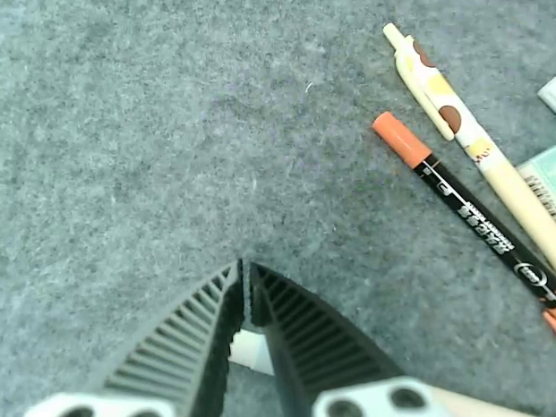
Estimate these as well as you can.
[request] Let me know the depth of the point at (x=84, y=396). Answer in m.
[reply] about 0.071 m
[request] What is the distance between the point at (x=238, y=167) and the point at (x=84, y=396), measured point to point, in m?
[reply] about 0.107 m
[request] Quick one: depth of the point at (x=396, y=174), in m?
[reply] about 0.170 m
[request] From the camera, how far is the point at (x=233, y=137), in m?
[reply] about 0.167 m
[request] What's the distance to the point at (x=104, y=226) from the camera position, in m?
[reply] about 0.153 m
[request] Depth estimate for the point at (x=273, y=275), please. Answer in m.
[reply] about 0.122 m
